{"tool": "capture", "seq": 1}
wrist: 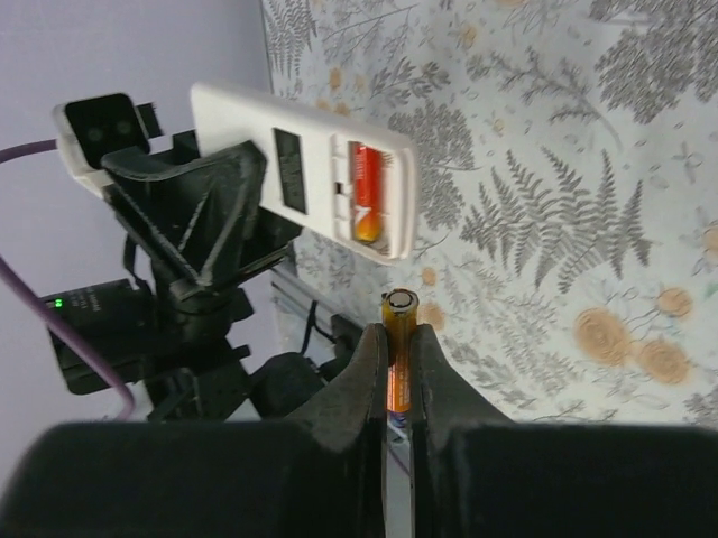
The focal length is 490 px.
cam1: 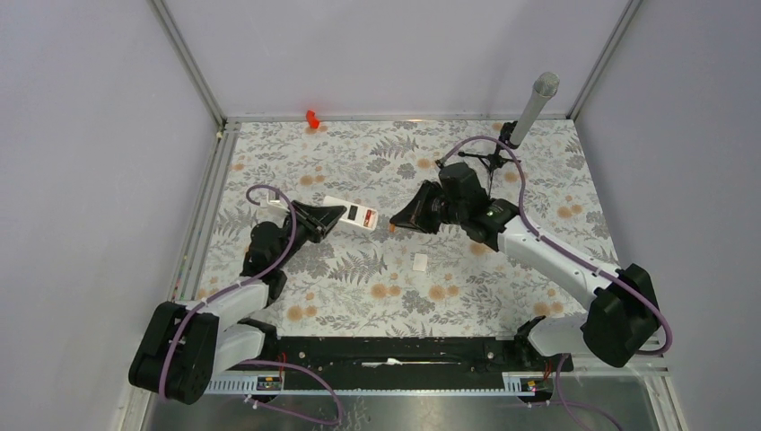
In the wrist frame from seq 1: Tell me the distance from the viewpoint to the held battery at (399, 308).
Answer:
Around 132 millimetres.
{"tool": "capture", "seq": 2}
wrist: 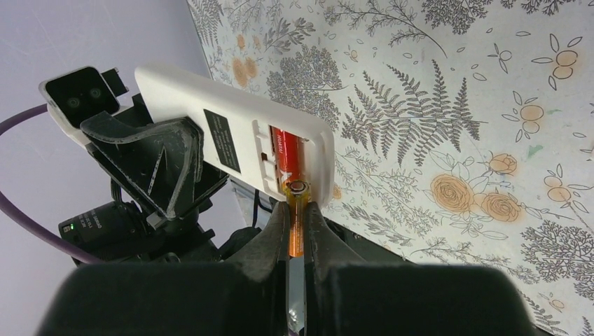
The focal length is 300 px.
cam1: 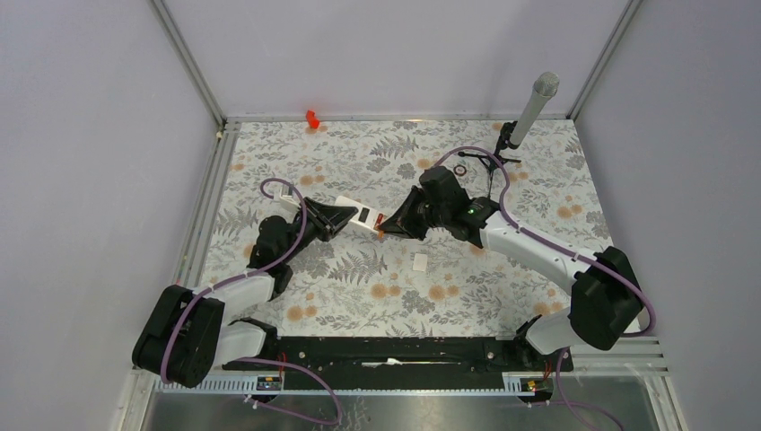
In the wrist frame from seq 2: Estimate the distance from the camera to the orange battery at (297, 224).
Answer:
Approximately 111 millimetres.
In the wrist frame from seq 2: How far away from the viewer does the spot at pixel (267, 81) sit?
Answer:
Its depth is about 432 millimetres.
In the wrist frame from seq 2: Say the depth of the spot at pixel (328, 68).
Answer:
The spot at pixel (328, 68) sits about 326 millimetres away.
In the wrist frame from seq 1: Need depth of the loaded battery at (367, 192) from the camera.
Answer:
It's about 193 millimetres away.
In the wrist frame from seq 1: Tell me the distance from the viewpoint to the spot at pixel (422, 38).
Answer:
371 millimetres from the camera.
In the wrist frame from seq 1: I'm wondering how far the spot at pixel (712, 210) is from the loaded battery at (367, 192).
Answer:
178 millimetres
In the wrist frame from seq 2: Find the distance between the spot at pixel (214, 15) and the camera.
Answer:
Estimated at 468 millimetres.
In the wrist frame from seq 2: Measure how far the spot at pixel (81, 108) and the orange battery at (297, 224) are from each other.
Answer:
It's about 234 millimetres.
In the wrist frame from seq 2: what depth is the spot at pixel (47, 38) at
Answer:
499 millimetres or so.
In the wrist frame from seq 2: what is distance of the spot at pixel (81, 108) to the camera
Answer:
246 millimetres or so.
